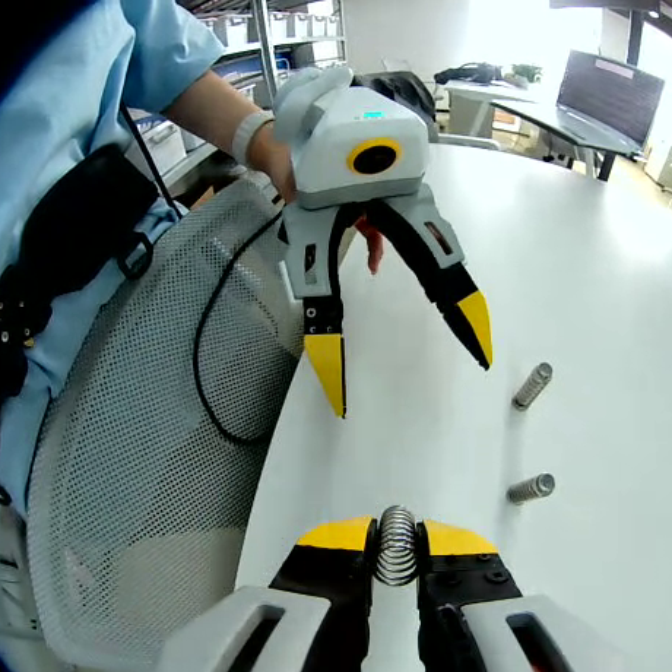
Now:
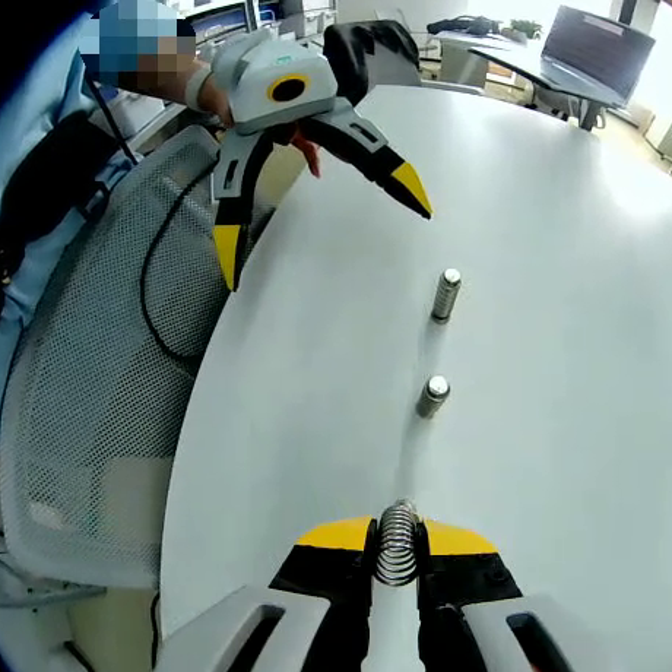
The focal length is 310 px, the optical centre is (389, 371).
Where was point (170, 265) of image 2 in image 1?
[224, 338]
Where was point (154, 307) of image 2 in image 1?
[208, 383]
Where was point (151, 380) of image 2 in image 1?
[208, 466]
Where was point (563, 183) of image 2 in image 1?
[599, 246]
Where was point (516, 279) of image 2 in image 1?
[578, 355]
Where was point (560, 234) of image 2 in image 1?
[606, 303]
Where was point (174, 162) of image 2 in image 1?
[224, 221]
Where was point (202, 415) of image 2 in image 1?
[276, 508]
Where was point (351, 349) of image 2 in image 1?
[438, 439]
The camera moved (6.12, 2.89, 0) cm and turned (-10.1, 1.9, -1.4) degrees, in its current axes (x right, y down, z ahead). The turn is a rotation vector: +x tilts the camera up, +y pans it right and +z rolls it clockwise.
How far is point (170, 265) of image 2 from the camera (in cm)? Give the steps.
Match in image 1: (224, 338)
Lens distortion: too large to triangulate
Depth by eye ≈ 23.9 cm
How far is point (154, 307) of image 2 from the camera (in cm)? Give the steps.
Match in image 1: (208, 383)
Lens distortion: too large to triangulate
Depth by eye ≈ 23.0 cm
